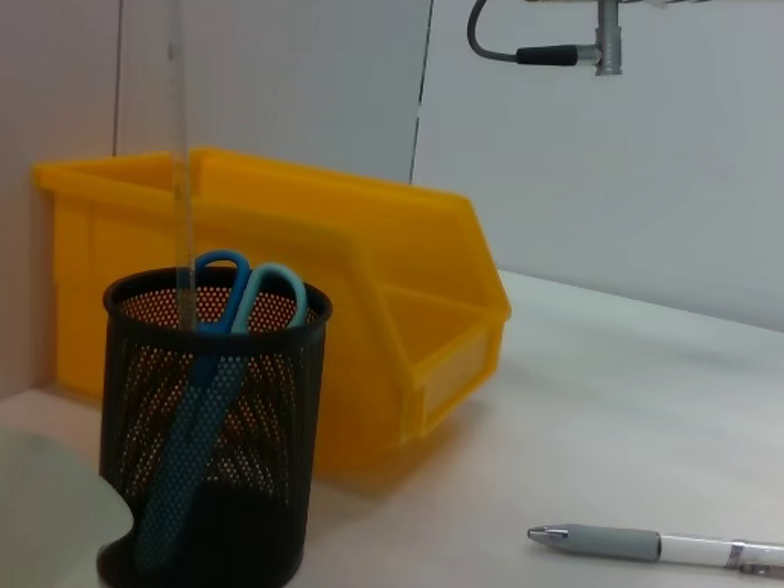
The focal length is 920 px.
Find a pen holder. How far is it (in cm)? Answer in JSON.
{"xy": [230, 527], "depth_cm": 33.3}
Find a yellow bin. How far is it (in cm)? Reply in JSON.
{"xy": [396, 253], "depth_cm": 53.8}
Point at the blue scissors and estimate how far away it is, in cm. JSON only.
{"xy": [213, 384], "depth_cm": 31.5}
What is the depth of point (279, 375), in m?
0.324
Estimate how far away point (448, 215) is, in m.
0.523
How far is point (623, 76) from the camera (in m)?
0.805
